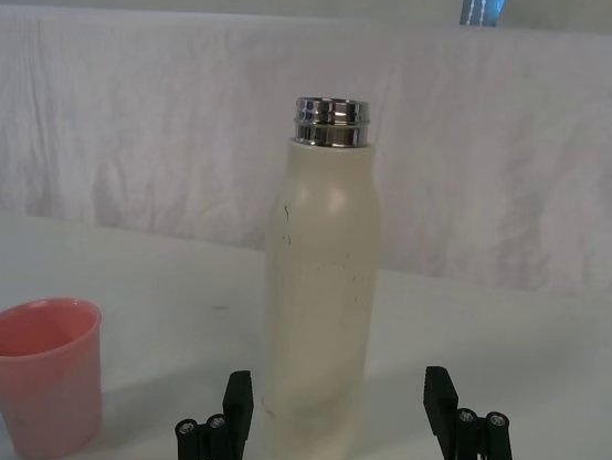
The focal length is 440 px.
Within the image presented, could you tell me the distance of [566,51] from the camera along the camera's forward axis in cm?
50.4

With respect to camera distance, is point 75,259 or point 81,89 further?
point 81,89

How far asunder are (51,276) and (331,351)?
0.415m

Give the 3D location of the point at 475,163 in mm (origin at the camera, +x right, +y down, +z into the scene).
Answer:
(223, -88, 565)

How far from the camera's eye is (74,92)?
687 millimetres

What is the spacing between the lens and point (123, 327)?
16.56 inches

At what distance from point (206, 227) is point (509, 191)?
45.1cm

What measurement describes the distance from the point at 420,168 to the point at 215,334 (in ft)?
1.130

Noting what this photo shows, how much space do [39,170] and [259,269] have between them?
1.493 feet

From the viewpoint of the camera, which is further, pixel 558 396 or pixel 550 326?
pixel 550 326

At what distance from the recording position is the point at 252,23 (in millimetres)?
593

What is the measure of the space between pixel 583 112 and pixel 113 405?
589 millimetres

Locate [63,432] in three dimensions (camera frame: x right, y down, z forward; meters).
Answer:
(-0.151, 0.126, 0.271)

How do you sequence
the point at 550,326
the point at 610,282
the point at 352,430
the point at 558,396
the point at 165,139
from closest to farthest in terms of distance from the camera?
the point at 352,430 → the point at 558,396 → the point at 550,326 → the point at 610,282 → the point at 165,139

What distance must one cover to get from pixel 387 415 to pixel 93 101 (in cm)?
62.8

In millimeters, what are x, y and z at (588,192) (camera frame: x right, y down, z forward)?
(364, -48, 545)

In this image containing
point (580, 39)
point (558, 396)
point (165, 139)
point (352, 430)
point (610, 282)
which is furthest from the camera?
point (165, 139)

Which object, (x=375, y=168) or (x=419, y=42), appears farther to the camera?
(x=375, y=168)

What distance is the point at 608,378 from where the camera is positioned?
0.375 meters

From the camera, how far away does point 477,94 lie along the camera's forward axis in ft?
1.770

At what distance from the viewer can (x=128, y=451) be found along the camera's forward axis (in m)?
0.285

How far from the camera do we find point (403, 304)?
484 mm

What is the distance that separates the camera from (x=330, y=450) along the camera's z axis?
27.1cm
